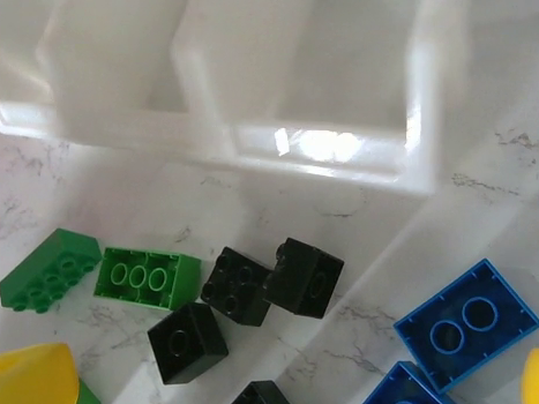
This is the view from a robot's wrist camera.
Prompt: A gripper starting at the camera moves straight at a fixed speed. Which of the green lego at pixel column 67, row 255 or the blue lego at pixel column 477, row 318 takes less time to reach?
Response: the blue lego

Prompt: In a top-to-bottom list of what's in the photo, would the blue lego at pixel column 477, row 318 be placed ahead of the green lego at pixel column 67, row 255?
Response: no

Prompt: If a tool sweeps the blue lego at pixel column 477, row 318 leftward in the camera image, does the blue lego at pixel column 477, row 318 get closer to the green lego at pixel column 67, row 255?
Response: yes

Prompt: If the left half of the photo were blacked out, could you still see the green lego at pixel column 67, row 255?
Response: no

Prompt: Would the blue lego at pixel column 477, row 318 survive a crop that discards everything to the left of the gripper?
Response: yes

